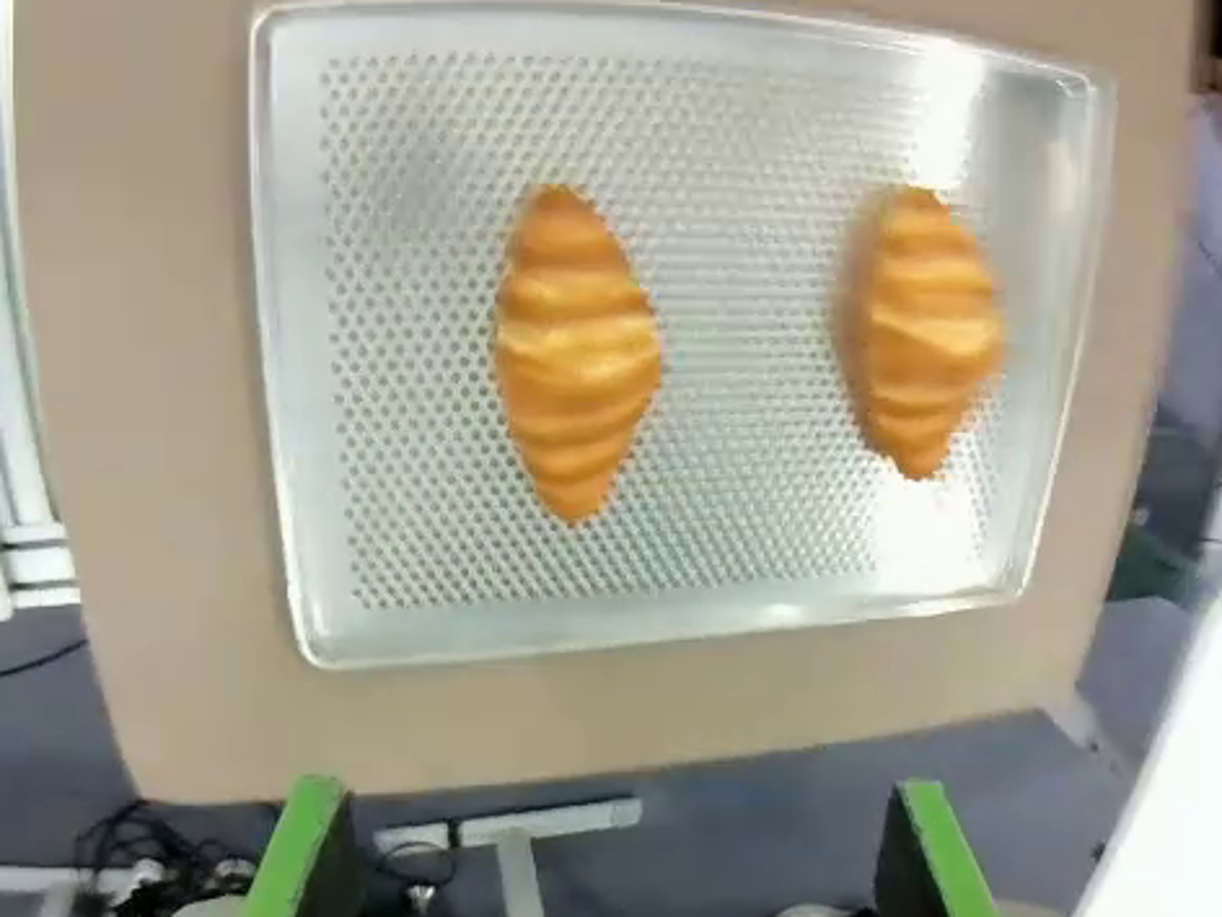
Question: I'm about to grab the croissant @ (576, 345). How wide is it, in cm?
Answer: 6.6 centimeters.

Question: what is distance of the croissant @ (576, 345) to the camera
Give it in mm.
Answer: 365 millimeters.

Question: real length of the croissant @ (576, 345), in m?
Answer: 0.141 meters.

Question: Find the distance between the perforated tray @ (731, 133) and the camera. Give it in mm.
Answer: 385 millimeters.

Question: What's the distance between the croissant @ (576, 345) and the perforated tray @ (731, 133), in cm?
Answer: 12.3 centimeters.

